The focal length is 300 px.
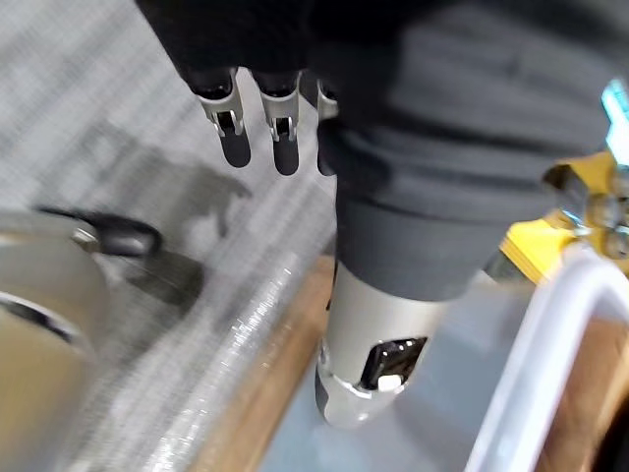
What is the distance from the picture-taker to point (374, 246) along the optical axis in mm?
70

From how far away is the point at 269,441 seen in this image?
0.479 metres

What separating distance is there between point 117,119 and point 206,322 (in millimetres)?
381

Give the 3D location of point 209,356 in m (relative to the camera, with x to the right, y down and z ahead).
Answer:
(-0.211, 0.208, 0.547)

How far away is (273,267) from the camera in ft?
1.952

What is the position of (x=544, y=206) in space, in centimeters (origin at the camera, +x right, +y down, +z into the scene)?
(5.0, -0.9, 6.8)

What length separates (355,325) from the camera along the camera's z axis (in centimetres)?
10.0

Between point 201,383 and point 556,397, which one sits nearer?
point 556,397

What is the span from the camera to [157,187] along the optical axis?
52.3 cm

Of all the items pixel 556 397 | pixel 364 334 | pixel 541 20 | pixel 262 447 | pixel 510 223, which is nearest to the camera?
pixel 541 20

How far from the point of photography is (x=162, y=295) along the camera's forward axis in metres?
0.523

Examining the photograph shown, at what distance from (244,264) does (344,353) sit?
1.616 ft

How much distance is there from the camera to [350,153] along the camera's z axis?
0.064 metres

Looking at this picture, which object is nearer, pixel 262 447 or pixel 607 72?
pixel 607 72

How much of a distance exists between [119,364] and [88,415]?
8.9 cm

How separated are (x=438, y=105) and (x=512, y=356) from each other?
23.4cm

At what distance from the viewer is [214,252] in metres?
0.556

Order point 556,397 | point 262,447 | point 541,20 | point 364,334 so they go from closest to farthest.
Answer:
point 541,20 < point 364,334 < point 556,397 < point 262,447

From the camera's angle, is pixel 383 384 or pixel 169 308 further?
pixel 169 308

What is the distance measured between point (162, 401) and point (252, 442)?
6.75 inches

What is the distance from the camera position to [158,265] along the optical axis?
52.1cm

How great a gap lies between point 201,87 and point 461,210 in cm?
11.3

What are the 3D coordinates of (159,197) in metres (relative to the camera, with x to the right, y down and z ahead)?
(-0.289, -0.081, 0.523)
